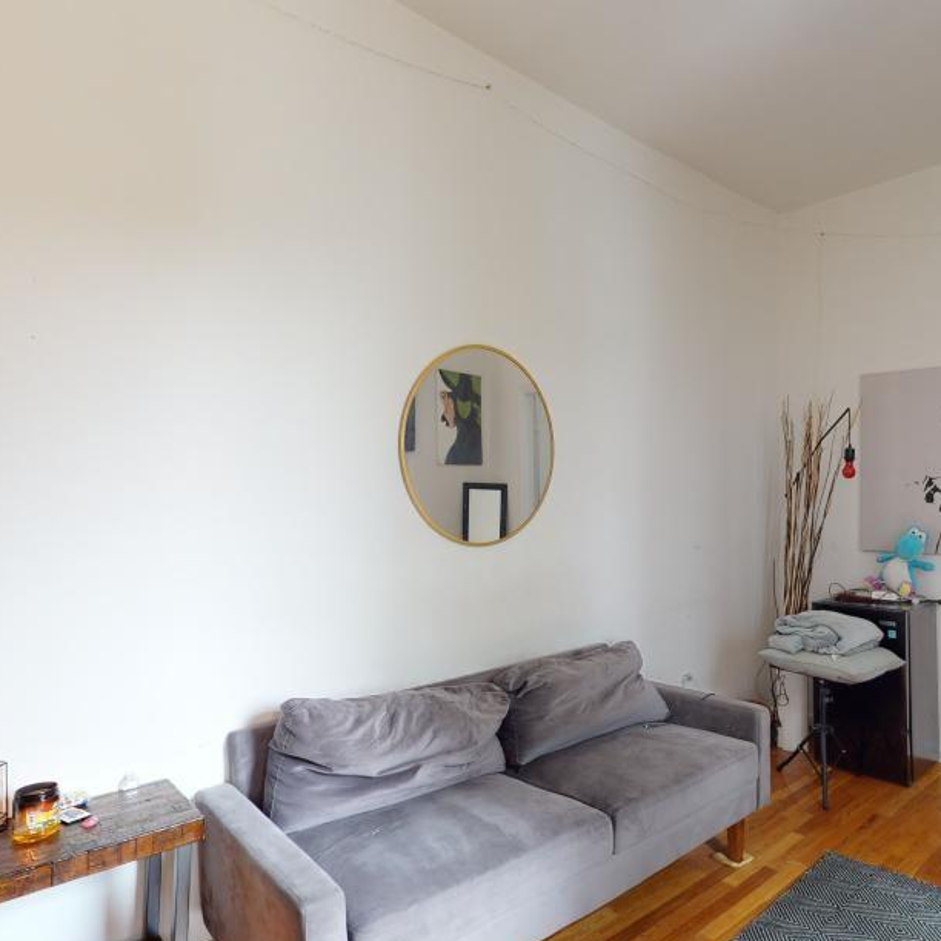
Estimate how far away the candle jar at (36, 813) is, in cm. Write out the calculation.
Opposite edges: (36, 782), (36, 843)
Physical span ~ 13.6 cm
Span in the image = 843 - 782 = 61 px
Focal length ~ 750 px
Depth = focal length * physical span / span in the image = 750 * 13.6 / 61 = 167.2 cm
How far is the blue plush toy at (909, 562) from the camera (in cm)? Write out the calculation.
Opposite edges: (925, 531), (882, 575)
Physical span ~ 30.6 cm
Span in the image = sqrt((925 - 882)**2 + (575 - 531)**2) = 62 px
Depth = focal length * physical span / span in the image = 750 * 30.6 / 62 = 370.2 cm
